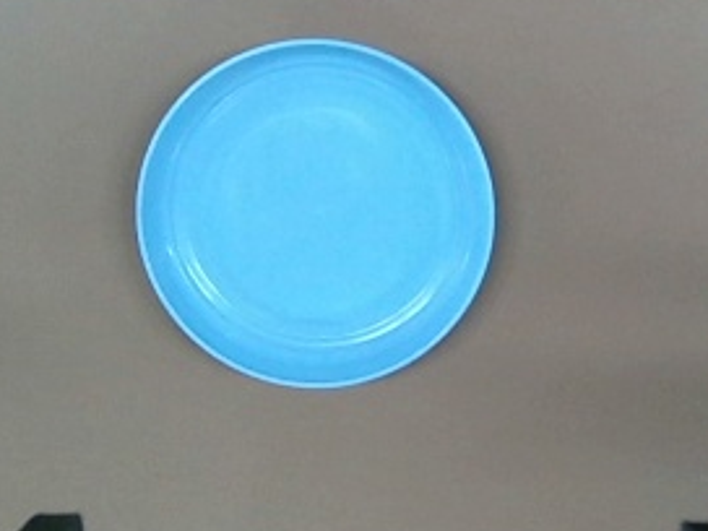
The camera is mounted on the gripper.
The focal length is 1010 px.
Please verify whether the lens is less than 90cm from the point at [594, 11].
yes

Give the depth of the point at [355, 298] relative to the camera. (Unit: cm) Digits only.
59.5

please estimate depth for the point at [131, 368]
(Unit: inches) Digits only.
24.3

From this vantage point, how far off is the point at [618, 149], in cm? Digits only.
56.9

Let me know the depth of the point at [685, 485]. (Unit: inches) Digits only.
24.1

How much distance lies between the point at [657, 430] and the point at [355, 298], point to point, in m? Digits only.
0.200

